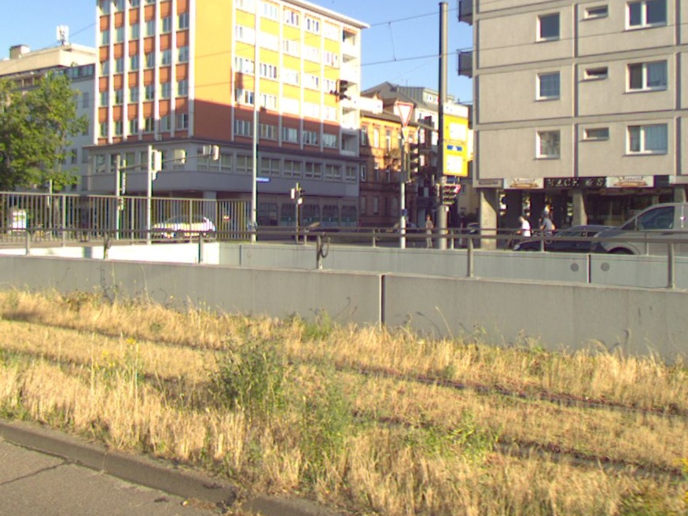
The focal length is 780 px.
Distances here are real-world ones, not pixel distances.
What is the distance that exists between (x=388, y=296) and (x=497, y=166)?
32.1 metres

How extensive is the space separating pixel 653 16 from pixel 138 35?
146ft

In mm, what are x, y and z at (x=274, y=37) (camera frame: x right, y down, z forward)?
(-6753, -20493, 73506)

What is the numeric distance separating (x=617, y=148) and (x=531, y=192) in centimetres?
952

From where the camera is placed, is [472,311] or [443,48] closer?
[472,311]

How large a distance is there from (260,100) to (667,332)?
67.5 meters

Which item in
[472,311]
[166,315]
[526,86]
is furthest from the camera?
[526,86]

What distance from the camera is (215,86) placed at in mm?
66821

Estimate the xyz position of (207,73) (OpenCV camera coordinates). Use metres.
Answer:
(-11.82, -15.38, 65.82)

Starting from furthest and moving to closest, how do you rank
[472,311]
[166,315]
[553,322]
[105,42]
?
[105,42] > [166,315] > [472,311] > [553,322]

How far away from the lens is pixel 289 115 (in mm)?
75880

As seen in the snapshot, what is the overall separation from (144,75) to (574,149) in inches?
1680

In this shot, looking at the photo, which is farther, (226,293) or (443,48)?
(443,48)

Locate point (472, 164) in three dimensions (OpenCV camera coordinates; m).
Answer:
(6.52, -4.70, 40.68)

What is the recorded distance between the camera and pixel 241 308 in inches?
398

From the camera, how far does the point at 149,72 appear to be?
6708cm

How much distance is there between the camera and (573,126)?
37570 millimetres

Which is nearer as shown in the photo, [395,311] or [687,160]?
[395,311]

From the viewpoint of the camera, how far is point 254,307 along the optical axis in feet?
33.0

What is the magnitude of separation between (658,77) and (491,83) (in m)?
7.80

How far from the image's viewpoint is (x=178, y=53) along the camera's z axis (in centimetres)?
6535

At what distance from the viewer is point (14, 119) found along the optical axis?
73086mm

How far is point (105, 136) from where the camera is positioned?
71.2 meters
